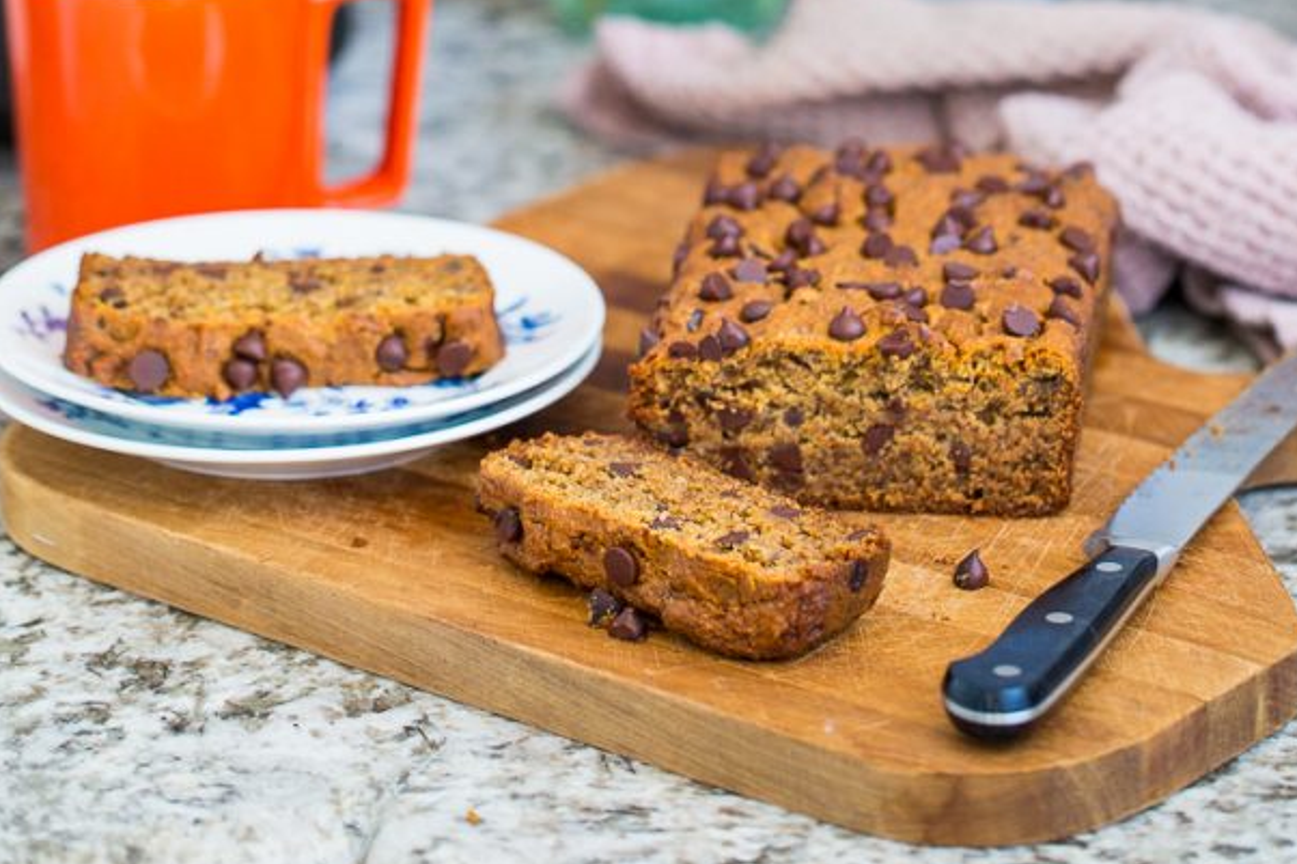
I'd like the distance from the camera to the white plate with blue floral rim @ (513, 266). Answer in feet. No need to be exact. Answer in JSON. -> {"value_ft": 4}
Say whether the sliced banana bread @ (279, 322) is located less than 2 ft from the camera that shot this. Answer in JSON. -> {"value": false}
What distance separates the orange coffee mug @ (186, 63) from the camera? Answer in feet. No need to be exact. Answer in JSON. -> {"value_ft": 4}
